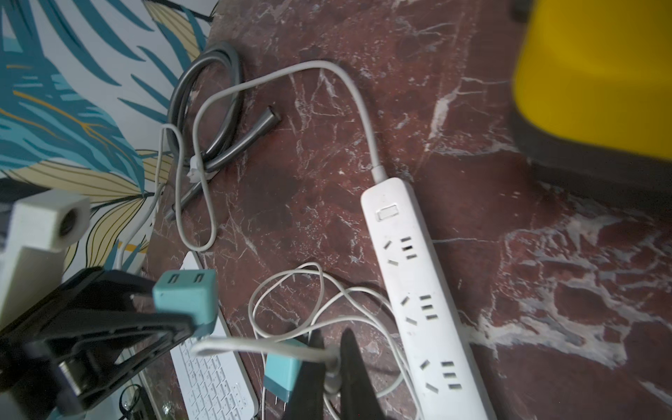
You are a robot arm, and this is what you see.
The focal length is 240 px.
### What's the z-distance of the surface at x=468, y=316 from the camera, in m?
0.177m

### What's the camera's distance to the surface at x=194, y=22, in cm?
48.0cm

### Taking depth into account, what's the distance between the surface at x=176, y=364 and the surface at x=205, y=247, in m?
0.189m

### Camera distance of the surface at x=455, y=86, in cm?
19.9cm

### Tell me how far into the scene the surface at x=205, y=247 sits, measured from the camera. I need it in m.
0.368m

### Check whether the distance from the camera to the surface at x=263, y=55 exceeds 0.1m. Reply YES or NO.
YES

